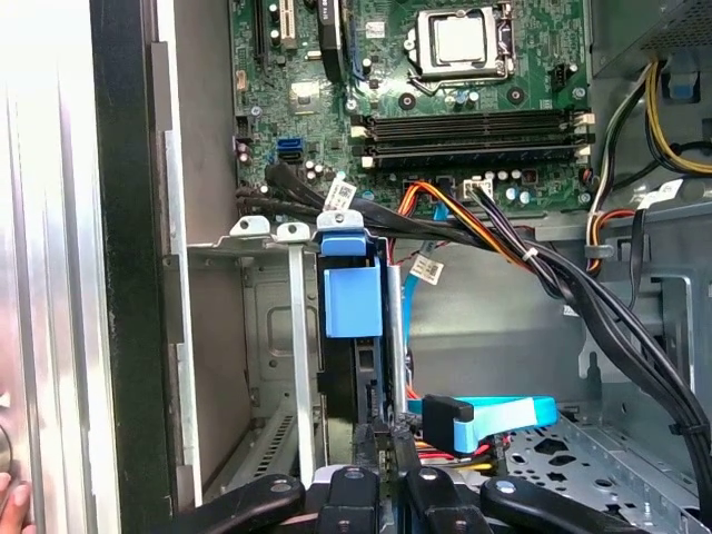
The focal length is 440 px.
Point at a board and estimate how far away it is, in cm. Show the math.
Position in the image: (547, 27)
Edge pixels: (235, 107), (586, 107)
Span in the image = 586 − 235 = 351 px
True span ≈ 24.2 cm
Depth = focal length × true span / span in the image = 440 × 24.2 / 351 = 30.3 cm
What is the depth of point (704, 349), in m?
0.212
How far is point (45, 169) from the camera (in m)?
0.326
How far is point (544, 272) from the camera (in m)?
0.245
